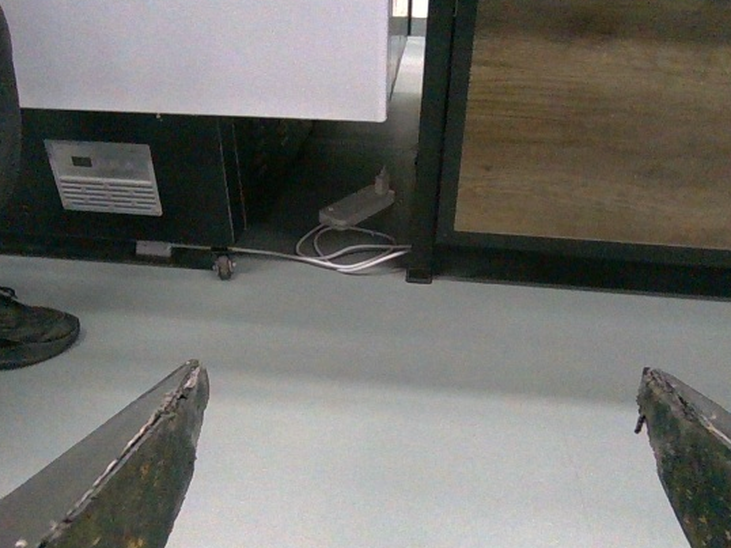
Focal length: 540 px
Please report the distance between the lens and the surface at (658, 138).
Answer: The depth is 89.7 cm.
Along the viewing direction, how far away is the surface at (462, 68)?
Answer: I'd estimate 89.4 cm.
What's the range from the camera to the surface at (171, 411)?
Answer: Roughly 8.4 cm from the viewpoint.
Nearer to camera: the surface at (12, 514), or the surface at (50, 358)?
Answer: The surface at (12, 514), it seems.
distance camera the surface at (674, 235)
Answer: Depth: 99.7 cm.
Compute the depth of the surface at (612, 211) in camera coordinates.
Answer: 97.2 cm, roughly.
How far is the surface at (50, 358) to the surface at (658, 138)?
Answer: About 109.8 cm.
